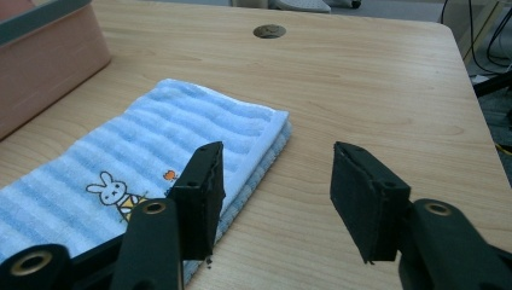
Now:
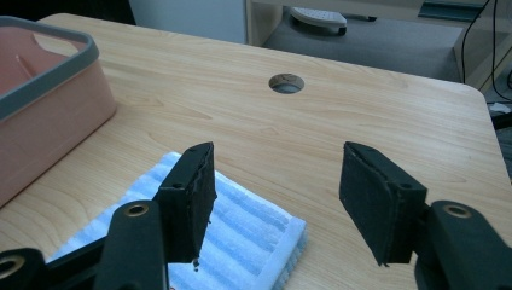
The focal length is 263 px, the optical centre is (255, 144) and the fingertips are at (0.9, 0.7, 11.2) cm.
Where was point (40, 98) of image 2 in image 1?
[40, 29]
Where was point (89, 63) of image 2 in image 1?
[84, 4]
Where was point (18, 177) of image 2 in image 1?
[24, 106]
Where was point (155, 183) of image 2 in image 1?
[151, 101]
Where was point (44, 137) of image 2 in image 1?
[45, 70]
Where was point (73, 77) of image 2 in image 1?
[69, 15]
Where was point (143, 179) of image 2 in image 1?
[139, 100]
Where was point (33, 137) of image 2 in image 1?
[35, 68]
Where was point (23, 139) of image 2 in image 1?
[27, 68]
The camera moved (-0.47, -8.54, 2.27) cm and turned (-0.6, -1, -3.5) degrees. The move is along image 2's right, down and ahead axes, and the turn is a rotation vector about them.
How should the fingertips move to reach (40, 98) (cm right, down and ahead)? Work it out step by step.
Match in image 1: (40, 29)
Lens distortion: small
Corrected for the turn = (40, 29) rotated by (0.6, 1, 3.5) degrees = (54, 15)
Shift in y = 15 - 98 = -83 px
Pixels from centre = 15 - 144 = -129 px
Depth = (focal length × move down - pixels from centre × move ahead) / shift = (263 × (-8.54) - (-129) × 2.27) / (-83) = (-2246.02 - (-292.83)) / (-83) = -1953.19 / (-83) = 23.5 cm
Right of the camera ≈ -19.4 cm
Down from the camera ≈ -4.2 cm
Offset = (right, down, depth) - fingertips = (-19.4, -4.2, 23.5) - (0.9, 0.7, 11.2) = (-20.3, -4.9, 12.3) cm
Between the fingers? no
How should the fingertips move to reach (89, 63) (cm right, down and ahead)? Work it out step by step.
Match in image 1: (84, 4)
Lens distortion: small
Corrected for the turn = (84, 4) rotated by (0.6, 1, 3.5) degrees = (98, -8)
Shift in y = -8 - 63 = -71 px
Pixels from centre = -8 - 144 = -152 px
Depth = (focal length × move down - pixels from centre × move ahead) / shift = (263 × (-8.54) - (-152) × 2.27) / (-71) = (-2246.02 - (-345.04)) / (-71) = -1900.98 / (-71) = 26.8 cm
Right of the camera ≈ -17.0 cm
Down from the camera ≈ -8.4 cm
Offset = (right, down, depth) - fingertips = (-17.0, -8.4, 26.8) - (0.9, 0.7, 11.2) = (-17.9, -9.1, 15.6) cm
Between the fingers? no
